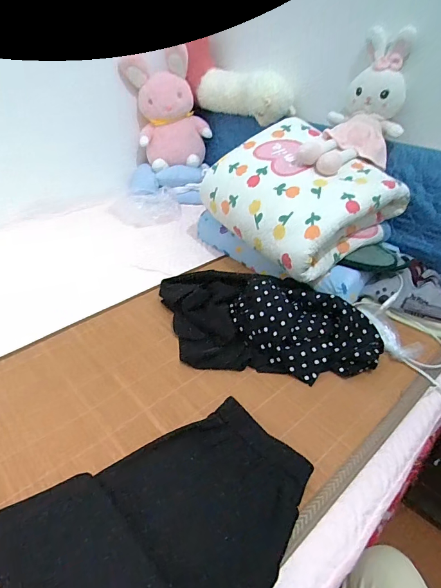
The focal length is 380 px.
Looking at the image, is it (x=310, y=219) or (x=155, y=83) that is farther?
(x=155, y=83)

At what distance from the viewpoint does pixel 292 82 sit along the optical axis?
1125 mm

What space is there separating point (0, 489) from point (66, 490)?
0.333ft

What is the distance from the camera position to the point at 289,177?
0.872 meters

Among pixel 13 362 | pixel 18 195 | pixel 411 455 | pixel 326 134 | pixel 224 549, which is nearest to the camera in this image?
pixel 224 549

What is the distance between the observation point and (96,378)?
0.706m

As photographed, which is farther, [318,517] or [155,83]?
[155,83]

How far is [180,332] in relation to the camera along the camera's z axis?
808 mm

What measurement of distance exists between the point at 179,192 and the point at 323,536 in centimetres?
106.5

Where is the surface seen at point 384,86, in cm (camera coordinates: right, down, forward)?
(40.0, -50.5, 93.8)

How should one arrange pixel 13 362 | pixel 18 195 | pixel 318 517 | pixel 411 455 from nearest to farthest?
pixel 318 517
pixel 411 455
pixel 13 362
pixel 18 195

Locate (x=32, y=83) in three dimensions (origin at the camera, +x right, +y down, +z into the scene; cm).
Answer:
(-50.5, -56.6, 103.5)

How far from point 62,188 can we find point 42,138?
0.491 feet

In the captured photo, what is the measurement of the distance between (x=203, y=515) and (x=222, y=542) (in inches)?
1.49

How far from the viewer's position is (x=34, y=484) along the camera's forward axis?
0.547m

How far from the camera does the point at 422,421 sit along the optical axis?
677 millimetres

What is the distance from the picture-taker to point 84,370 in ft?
2.366

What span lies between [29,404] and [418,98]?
1498 mm

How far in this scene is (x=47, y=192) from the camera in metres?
1.181

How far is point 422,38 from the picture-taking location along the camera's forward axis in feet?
4.006

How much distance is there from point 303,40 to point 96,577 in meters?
1.225

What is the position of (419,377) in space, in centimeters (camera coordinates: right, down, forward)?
(37.6, 15.9, 72.8)

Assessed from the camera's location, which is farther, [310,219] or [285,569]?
[310,219]
